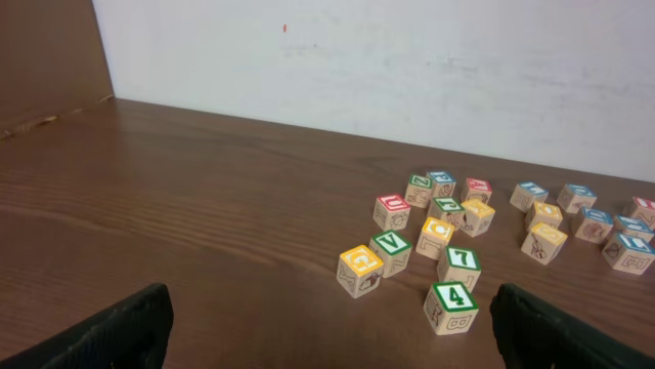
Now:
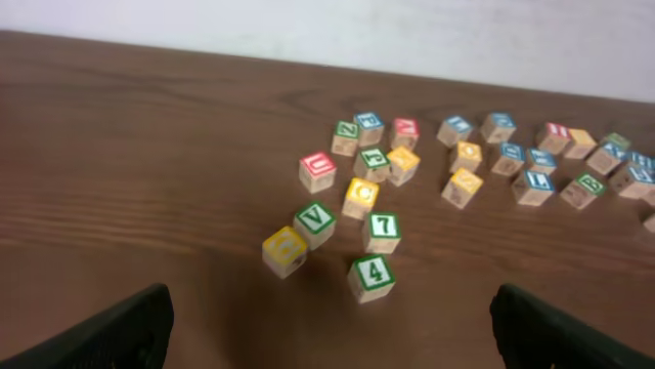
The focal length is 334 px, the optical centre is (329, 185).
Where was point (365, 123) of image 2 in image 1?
[438, 178]
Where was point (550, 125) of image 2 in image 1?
[637, 199]
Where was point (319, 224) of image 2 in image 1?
[395, 248]
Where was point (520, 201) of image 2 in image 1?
[616, 266]
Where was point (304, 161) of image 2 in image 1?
[380, 199]
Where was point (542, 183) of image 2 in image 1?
[641, 247]
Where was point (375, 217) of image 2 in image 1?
[452, 250]
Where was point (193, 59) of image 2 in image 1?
[285, 129]
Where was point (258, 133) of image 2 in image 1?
[336, 182]
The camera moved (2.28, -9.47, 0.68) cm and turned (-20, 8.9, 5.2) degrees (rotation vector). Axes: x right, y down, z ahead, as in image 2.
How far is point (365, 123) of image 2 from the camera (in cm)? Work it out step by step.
Same point in image 1: (438, 178)
Lens distortion: small
Corrected for the turn = (438, 178) rotated by (20, -8.9, -5.2) degrees = (382, 50)
Disparity in y = 50 - 123 = -73 px
Pixels from centre = 50 - 185 = -135 px
Depth = (focal length * move down - pixels from centre * move ahead) / disparity = (334 * (-9.47) - (-135) * 0.68) / (-73) = (-3162.98 - (-91.8)) / (-73) = -3071.18 / (-73) = 42.1 cm
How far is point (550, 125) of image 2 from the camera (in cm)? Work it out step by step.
Same point in image 1: (637, 199)
Lens distortion: small
Corrected for the turn = (637, 199) rotated by (20, -8.9, -5.2) degrees = (561, 60)
Disparity in y = 60 - 125 = -65 px
Pixels from centre = 60 - 185 = -125 px
Depth = (focal length * move down - pixels from centre * move ahead) / disparity = (334 * (-9.47) - (-125) * 0.68) / (-65) = (-3162.98 - (-85)) / (-65) = -3077.98 / (-65) = 47.4 cm
